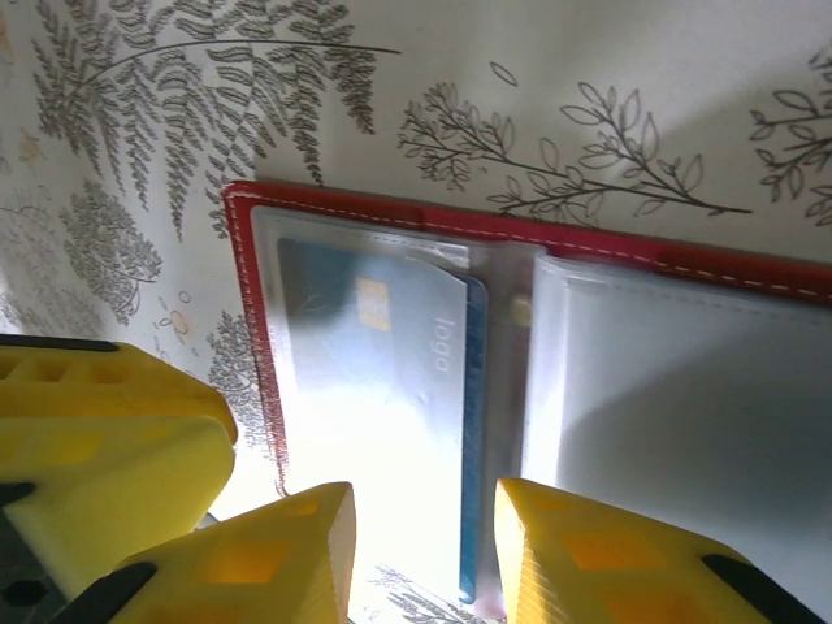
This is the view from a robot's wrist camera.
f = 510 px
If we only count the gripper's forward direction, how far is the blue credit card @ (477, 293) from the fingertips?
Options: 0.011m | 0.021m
0.021m
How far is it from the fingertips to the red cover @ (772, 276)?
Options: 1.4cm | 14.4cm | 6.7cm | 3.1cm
6.7cm
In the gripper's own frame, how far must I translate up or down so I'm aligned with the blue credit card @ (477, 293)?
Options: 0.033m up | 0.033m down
0.033m up
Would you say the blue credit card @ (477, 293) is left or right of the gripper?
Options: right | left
right
